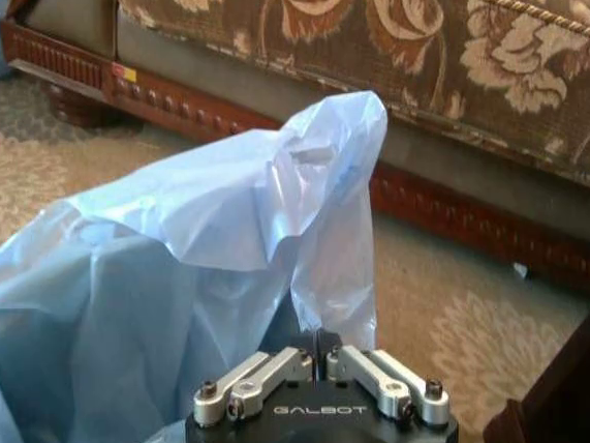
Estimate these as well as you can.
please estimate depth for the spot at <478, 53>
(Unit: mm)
~576mm
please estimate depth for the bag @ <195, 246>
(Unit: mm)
~199mm
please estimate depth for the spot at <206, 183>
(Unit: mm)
~209mm
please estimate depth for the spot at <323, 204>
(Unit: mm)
~222mm
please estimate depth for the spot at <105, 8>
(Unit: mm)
~711mm
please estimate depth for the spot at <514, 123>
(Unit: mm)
~596mm
